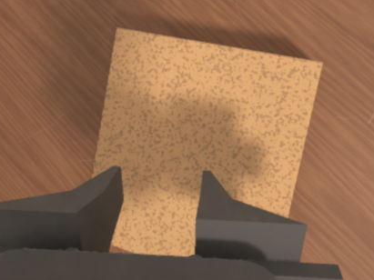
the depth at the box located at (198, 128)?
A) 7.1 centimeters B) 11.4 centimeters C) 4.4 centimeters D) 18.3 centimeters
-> D
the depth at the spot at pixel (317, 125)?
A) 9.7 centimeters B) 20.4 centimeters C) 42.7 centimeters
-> B
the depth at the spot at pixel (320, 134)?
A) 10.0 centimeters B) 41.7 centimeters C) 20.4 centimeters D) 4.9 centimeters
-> C
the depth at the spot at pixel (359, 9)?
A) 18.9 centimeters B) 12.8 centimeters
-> A
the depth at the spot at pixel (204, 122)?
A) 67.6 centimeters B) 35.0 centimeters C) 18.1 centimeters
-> C
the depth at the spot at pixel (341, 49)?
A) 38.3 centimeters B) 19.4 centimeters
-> B
